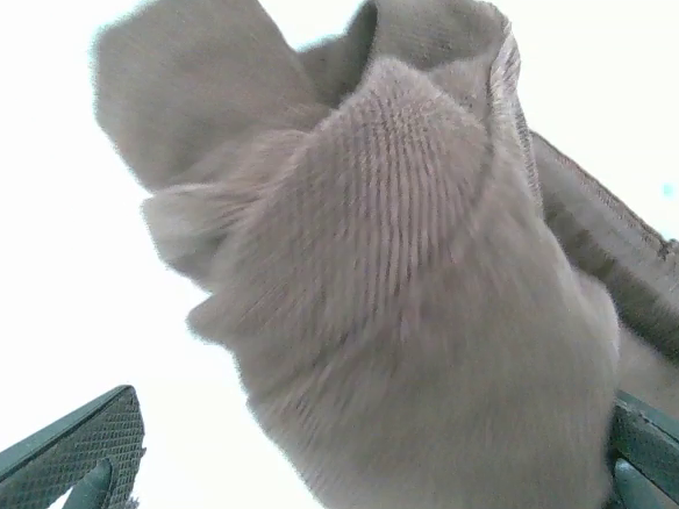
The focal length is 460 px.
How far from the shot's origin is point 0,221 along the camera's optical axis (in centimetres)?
21.6

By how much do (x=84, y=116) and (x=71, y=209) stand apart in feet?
0.142

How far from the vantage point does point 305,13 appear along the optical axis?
0.540ft

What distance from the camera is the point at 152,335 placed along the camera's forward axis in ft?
0.734

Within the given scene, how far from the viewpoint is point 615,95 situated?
0.157 metres

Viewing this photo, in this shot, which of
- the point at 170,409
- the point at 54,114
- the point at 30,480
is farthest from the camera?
the point at 170,409

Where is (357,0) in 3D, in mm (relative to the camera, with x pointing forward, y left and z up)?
(160, -7, 90)

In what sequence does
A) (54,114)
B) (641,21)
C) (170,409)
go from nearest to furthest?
1. (641,21)
2. (54,114)
3. (170,409)

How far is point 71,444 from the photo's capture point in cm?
7.5

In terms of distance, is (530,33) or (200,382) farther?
(200,382)

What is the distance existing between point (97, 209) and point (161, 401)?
10.2cm

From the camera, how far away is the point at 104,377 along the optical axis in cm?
23.8

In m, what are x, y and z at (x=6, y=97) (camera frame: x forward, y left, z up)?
(0.194, 0.141, 0.067)

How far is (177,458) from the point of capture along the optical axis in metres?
0.249

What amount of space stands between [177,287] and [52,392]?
4.12 inches

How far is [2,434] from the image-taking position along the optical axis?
0.867ft

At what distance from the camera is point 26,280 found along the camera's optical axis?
0.225 meters

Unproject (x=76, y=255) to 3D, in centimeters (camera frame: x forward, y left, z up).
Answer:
(21.5, 12.3, 0.0)

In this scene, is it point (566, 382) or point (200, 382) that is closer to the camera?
point (566, 382)

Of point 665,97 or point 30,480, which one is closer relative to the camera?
point 30,480

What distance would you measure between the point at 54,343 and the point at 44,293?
2.8cm

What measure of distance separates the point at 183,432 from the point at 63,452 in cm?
18.5

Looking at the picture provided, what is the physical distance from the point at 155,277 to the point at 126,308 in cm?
2.5
